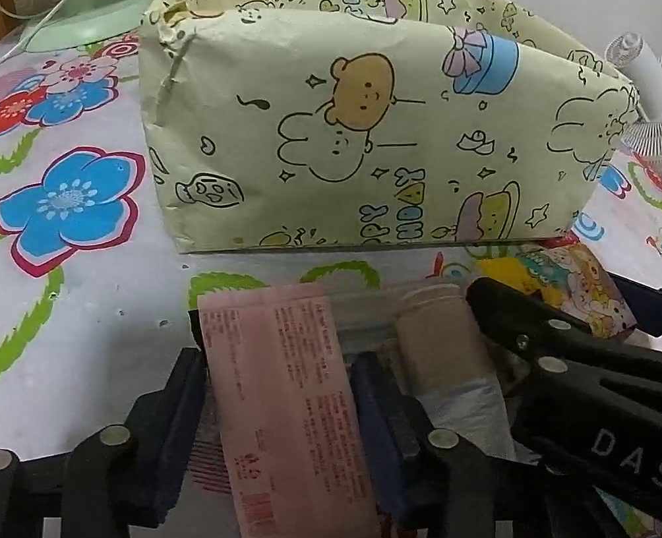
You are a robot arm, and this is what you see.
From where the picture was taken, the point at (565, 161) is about 14.6 cm away.
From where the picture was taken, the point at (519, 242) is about 19.2 cm away.
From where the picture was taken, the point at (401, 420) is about 8.6 cm away.
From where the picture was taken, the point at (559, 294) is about 13.8 cm away.
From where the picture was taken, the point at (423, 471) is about 7.4 cm away.
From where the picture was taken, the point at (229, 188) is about 12.4 cm away.
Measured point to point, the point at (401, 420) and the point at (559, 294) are 9.2 cm apart.
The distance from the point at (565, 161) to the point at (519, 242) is 5.5 cm.
